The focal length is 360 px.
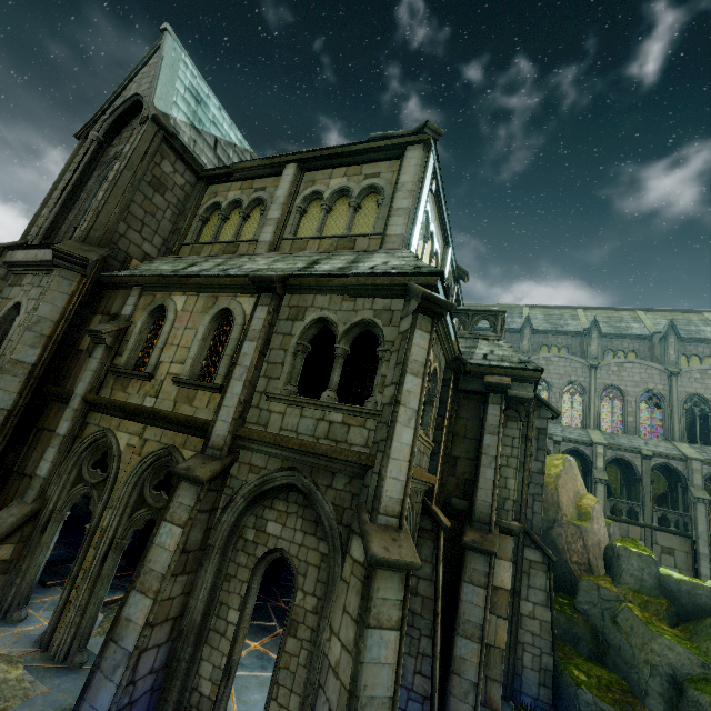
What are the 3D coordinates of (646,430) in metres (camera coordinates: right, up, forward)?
(36.01, -9.29, 44.06)

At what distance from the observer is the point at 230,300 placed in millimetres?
8773

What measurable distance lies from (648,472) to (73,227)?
38.0 meters

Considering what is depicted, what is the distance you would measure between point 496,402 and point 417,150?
7.52 metres

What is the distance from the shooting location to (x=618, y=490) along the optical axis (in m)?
42.8

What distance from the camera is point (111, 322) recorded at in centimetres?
988

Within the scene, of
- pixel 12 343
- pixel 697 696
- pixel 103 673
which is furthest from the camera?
pixel 12 343

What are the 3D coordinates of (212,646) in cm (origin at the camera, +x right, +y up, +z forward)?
(-249, -508, 621)

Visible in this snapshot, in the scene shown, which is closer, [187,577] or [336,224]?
[187,577]

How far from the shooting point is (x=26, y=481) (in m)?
8.98

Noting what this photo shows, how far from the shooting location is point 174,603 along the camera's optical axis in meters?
6.07

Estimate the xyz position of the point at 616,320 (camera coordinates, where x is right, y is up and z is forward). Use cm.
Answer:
(2970, 399, 4053)

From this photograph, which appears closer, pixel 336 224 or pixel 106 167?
pixel 106 167

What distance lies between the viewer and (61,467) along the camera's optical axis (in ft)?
28.1

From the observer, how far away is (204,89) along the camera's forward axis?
51.1 ft

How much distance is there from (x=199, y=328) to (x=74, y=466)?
14.8ft

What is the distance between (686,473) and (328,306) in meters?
33.5

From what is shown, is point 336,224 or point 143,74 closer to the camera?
point 143,74

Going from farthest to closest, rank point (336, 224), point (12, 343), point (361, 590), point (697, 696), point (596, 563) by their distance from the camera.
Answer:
point (336, 224) > point (596, 563) > point (12, 343) > point (697, 696) > point (361, 590)

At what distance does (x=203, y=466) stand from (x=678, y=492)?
121 feet

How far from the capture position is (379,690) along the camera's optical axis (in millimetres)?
4582

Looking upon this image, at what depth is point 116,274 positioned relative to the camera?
11.2m

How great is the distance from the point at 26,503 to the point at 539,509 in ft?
44.0
